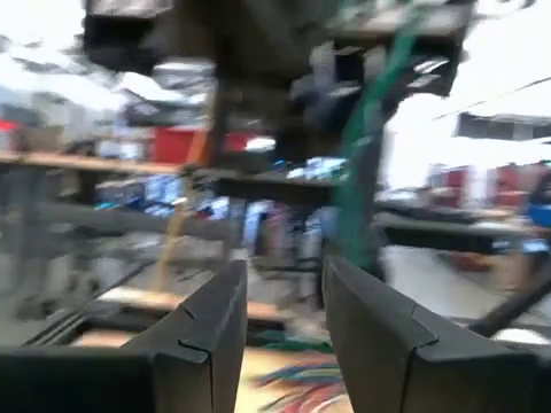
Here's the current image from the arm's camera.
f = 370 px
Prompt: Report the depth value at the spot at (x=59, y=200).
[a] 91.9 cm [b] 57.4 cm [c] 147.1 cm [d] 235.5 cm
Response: [d] 235.5 cm

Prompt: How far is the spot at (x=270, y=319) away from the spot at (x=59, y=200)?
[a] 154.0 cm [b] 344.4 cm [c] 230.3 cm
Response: [c] 230.3 cm

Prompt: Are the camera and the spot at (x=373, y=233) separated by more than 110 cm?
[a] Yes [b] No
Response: [b] No

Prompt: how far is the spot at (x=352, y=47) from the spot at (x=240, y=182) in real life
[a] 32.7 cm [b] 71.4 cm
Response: [b] 71.4 cm

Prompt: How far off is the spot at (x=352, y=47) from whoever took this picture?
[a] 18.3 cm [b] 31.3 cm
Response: [a] 18.3 cm

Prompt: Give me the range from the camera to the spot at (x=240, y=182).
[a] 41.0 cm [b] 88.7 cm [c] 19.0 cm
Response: [b] 88.7 cm

